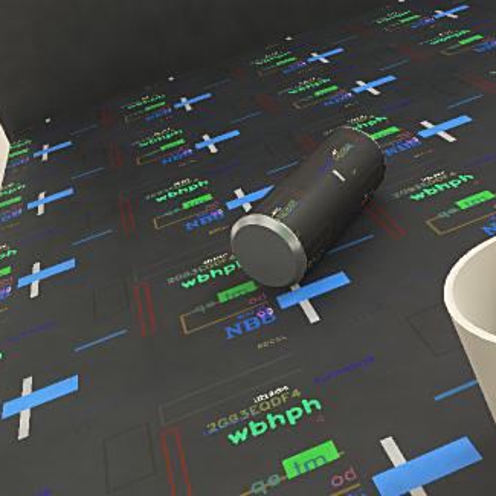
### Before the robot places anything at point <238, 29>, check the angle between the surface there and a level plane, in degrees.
90 degrees

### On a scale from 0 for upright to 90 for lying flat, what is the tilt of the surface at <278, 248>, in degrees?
0 degrees

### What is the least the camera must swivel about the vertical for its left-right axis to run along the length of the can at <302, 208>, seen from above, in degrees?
58 degrees

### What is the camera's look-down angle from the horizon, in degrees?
26 degrees

